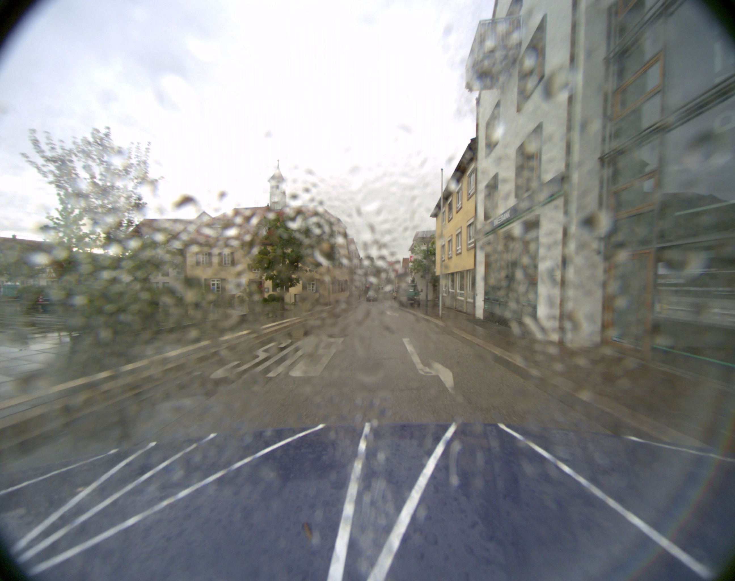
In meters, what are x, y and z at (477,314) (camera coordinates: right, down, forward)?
(6.01, 1.17, 14.32)

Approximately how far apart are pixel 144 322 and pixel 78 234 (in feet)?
44.1

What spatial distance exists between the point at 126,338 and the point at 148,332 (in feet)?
4.44

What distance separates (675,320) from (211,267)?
3428 centimetres

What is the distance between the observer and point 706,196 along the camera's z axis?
4345mm

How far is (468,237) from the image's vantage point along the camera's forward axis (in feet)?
56.1

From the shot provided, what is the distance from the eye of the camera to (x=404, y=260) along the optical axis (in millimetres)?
73103

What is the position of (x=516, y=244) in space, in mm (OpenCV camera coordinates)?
(5651, -1884, 9888)

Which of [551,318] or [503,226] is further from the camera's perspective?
[503,226]

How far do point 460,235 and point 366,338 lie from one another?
1355cm

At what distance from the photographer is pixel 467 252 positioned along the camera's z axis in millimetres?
17176

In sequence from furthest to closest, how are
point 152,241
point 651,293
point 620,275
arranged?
point 152,241, point 620,275, point 651,293

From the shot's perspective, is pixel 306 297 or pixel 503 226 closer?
pixel 503 226

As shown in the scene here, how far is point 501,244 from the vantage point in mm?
10953

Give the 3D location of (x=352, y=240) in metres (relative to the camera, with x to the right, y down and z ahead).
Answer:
(-4.67, -14.82, 73.08)

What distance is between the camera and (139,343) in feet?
24.7

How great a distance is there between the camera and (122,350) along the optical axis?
682 cm

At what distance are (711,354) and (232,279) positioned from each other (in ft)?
109

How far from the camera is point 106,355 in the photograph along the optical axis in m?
6.67

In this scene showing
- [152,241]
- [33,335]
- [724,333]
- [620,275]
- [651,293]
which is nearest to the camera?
[724,333]

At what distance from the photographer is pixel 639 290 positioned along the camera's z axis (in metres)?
5.35

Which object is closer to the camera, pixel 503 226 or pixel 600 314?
pixel 600 314

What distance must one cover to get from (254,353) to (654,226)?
9727 millimetres
